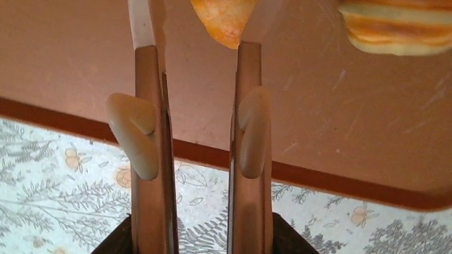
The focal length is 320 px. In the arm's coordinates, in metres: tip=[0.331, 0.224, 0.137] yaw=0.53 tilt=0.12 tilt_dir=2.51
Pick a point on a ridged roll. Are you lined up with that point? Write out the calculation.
Ridged roll: at (397, 1)
Spot straight below the gripper: (207, 107)
Offset right in the picture ≈ 0.091 m
Offset up in the picture ≈ 0.065 m
Picture right, in the arm's axes = (cos(yaw), sin(yaw)) = (cos(0.53), sin(0.53)) = (0.863, 0.506)
Picture up, in the arm's axes = (-sin(yaw), cos(yaw)) = (-0.506, 0.863)
Move = offset right * picture right + offset up * picture up = 0.091 * (0.863, 0.506) + 0.065 * (-0.506, 0.863) = (0.046, 0.102) m
Goal = tip + move = (0.331, 0.224) + (0.046, 0.102) = (0.377, 0.326) m
Length of the move = sqrt(0.046^2 + 0.102^2) = 0.112 m
Lined up (within 0.02 m)? 0.112 >= 0.02, so no
